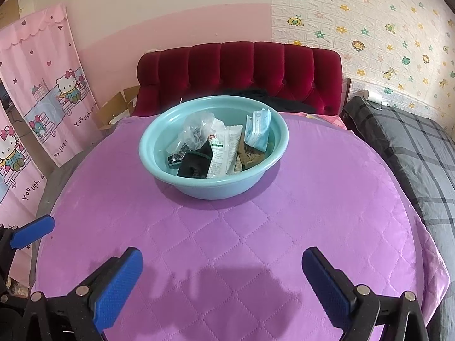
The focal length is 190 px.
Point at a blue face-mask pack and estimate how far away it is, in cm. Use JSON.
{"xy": [257, 129], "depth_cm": 33.0}
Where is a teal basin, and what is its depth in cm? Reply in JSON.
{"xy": [152, 138], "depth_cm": 35.4}
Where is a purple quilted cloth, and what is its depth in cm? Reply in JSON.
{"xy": [243, 226], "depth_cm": 31.3}
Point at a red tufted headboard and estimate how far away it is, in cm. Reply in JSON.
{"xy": [240, 69], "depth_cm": 90.8}
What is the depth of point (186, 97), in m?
1.03
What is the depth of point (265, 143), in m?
0.34
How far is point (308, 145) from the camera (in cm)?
41.5
